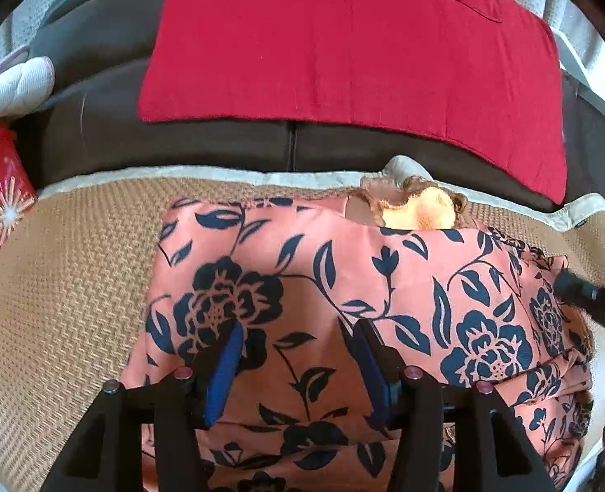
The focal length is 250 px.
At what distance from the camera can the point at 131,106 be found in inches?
10.19

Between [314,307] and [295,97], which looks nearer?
[314,307]

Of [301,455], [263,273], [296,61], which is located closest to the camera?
[301,455]

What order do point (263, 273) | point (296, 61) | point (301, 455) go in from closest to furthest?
point (301, 455)
point (263, 273)
point (296, 61)

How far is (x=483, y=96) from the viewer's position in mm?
295

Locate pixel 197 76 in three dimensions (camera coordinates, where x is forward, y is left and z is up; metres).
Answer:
(0.258, 0.136, 0.225)

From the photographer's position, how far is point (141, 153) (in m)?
0.308

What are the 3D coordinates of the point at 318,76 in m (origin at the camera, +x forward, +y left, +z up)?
(0.280, -0.022, 0.225)

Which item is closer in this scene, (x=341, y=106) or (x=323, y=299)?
(x=323, y=299)

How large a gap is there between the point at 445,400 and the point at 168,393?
3.71 inches

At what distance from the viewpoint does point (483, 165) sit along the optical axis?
0.337 meters

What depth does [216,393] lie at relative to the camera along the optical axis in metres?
0.073

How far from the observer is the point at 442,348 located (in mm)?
137

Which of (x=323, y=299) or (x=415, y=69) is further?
(x=415, y=69)

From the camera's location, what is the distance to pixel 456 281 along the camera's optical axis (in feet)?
0.515

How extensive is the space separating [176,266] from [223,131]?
0.773 feet

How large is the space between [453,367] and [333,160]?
0.294 metres

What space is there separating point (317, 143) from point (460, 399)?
32.8 cm

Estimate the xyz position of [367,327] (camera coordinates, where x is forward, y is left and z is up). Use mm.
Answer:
(110, -30, -37)

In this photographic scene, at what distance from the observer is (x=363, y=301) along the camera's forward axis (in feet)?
0.466

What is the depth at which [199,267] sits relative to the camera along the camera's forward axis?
5.70 inches

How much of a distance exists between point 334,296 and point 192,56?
0.343 meters

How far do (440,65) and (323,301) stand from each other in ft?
1.322
